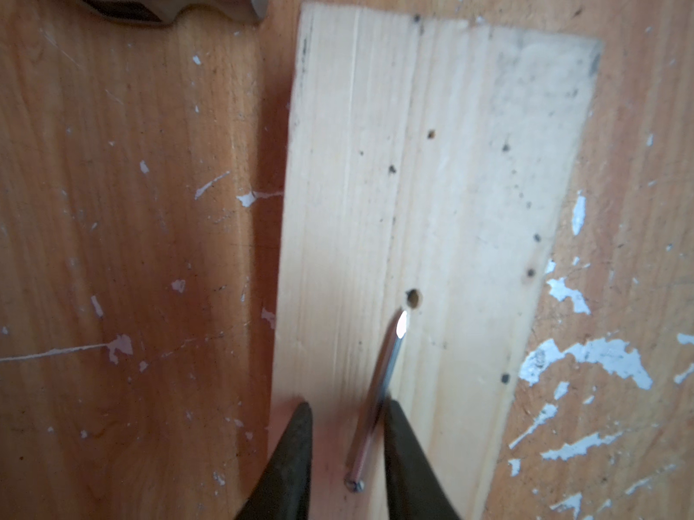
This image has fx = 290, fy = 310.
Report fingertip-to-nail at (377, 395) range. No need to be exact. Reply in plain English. From the fingertips, the distance to the nail at (377, 395) comes to 1 centimeter.
